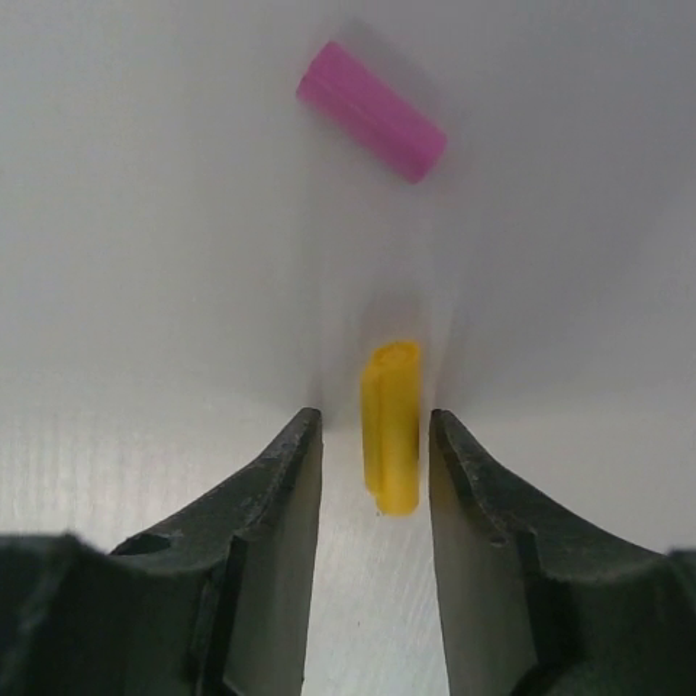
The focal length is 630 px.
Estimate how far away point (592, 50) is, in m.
0.13
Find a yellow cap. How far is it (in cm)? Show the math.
Position in the image: (392, 370)
Edges: (363, 428), (418, 428)
Span in pixels = 418 - 363 = 55 px
Physical span ≈ 1.3 cm
Depth = focal length × physical span / span in pixels = 630 × 1.3 / 55 = 14.9 cm
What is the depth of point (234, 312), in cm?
14.4
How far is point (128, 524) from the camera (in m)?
0.16
